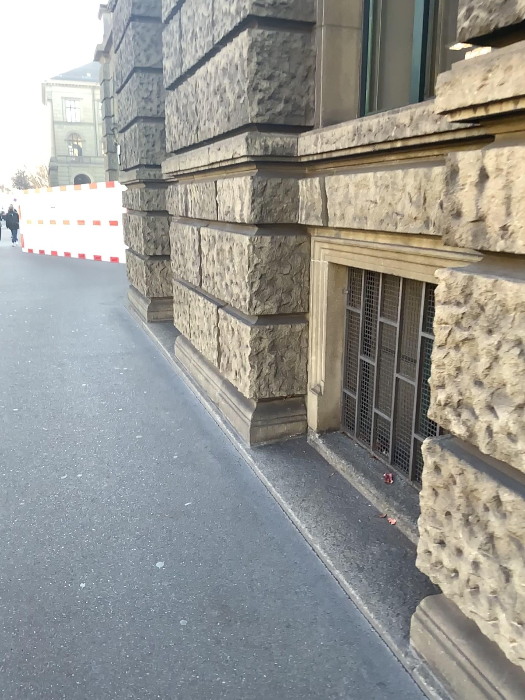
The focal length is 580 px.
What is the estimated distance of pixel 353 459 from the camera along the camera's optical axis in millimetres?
3088

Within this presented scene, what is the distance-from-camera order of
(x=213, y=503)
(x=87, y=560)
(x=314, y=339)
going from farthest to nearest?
(x=314, y=339), (x=213, y=503), (x=87, y=560)

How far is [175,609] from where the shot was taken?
2.18 metres

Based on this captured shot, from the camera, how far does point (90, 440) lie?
3734mm

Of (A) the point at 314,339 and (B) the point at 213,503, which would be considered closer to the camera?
(B) the point at 213,503

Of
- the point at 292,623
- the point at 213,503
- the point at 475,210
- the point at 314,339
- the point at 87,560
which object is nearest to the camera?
the point at 475,210

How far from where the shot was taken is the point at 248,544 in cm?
257

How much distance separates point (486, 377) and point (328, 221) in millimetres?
1694

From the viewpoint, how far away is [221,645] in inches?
79.0

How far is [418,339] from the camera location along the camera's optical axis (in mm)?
2570

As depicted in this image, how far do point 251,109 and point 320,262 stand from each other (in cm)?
90

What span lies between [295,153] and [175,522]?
6.37ft

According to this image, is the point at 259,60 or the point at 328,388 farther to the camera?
the point at 328,388

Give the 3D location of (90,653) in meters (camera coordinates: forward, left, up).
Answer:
(1.98, 0.58, -1.06)

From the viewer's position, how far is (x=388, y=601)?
2.13 metres

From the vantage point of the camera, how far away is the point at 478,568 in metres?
1.56

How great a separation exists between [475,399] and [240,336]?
2037 millimetres

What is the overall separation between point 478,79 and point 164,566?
2099 mm

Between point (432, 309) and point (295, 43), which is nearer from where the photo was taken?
point (432, 309)

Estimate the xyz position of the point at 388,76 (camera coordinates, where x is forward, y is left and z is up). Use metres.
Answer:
(3.07, -0.67, 1.41)

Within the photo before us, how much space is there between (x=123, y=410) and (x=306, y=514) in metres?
1.96

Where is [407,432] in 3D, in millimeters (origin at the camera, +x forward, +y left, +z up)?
(2717, -685, -421)

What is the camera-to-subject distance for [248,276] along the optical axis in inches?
131
